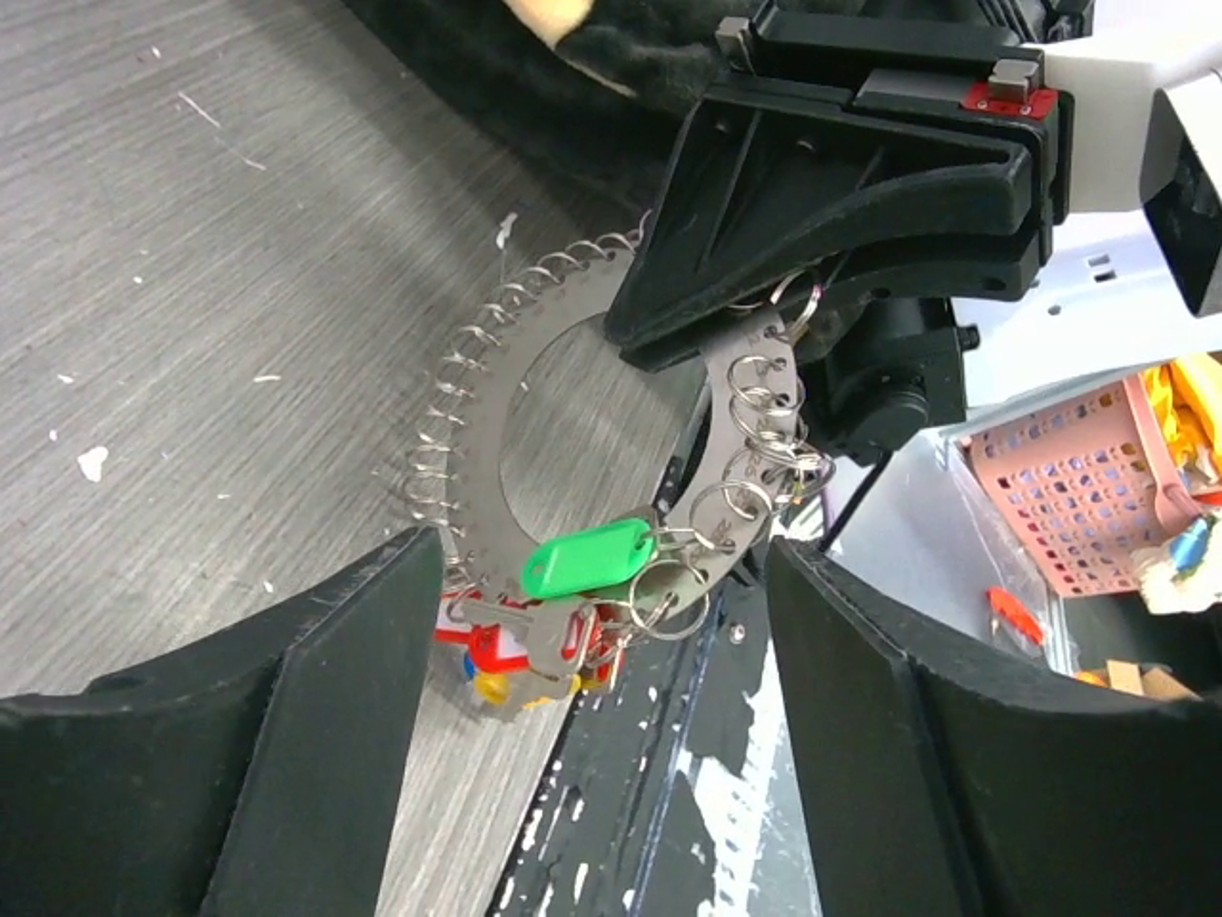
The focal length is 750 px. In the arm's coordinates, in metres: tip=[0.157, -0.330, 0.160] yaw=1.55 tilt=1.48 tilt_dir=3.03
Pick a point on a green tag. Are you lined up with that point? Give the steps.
Green tag: pixel (596, 558)
Spot straight below the gripper: (298, 690)
Offset right in the picture ~ 0.038 m
Offset up in the picture ~ 0.025 m
Picture right, in the arm's axes = (cos(yaw), sin(yaw)) = (cos(1.55), sin(1.55)) = (0.021, 1.000)
Picture up, in the arm's axes = (-sin(yaw), cos(yaw)) = (-1.000, 0.021)
Move = offset right * picture right + offset up * picture up = 0.038 * (0.021, 1.000) + 0.025 * (-1.000, 0.021) = (-0.024, 0.039) m
New position = tip + move = (0.157, -0.330) + (-0.024, 0.039) = (0.133, -0.291) m
Length of the move = sqrt((-0.024)**2 + 0.039**2) = 0.046 m
Lined up (within 0.02 m)? 0.046 >= 0.02, so no
